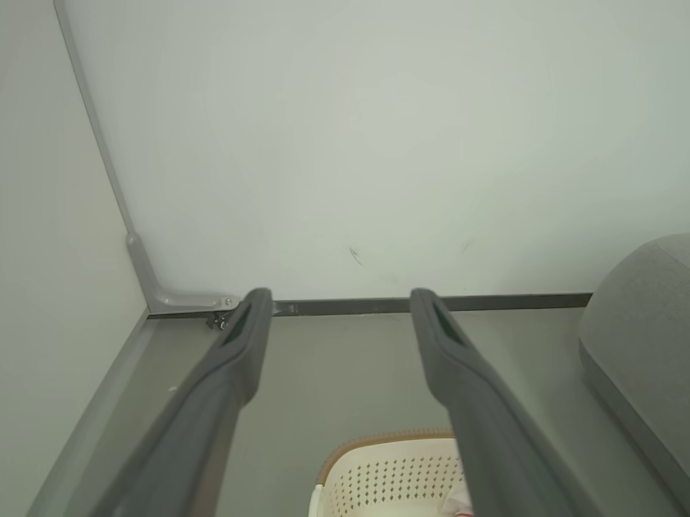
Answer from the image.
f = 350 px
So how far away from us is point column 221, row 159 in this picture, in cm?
70.4
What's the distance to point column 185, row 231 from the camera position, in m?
0.779
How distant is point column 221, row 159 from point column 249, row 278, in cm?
29.1
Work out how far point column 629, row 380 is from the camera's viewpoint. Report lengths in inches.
21.8
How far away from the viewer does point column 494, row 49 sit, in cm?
61.9
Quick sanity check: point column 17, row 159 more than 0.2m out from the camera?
Yes.
